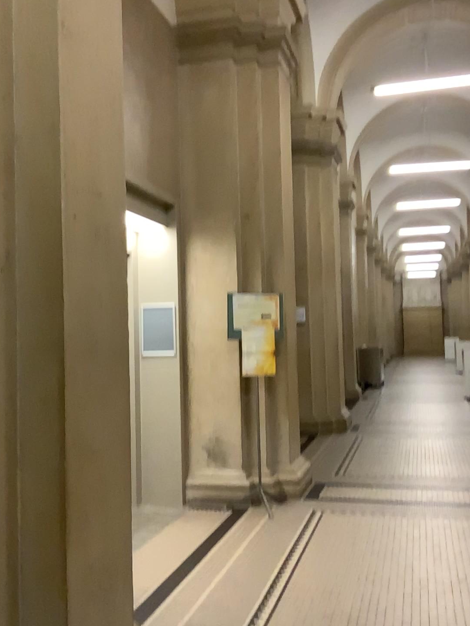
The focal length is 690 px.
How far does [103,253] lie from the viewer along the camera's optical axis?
265 cm

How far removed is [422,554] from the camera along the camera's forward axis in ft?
14.5

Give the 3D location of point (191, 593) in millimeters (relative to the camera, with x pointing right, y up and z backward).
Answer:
(-243, -1563, -3896)

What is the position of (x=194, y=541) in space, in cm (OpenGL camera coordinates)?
(-28, -158, -483)

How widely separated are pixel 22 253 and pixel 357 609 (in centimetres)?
256

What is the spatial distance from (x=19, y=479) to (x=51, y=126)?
121 cm

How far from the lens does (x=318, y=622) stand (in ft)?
11.5

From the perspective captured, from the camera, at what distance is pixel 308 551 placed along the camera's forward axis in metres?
4.57

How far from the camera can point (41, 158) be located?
93.4 inches

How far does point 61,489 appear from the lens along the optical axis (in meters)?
2.34

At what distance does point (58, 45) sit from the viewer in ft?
7.84

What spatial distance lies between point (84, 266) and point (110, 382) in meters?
0.46

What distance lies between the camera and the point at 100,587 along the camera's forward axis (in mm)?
2518

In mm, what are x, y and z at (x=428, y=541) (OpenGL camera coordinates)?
(1295, -1533, -4674)

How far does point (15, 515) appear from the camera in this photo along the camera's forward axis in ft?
7.64
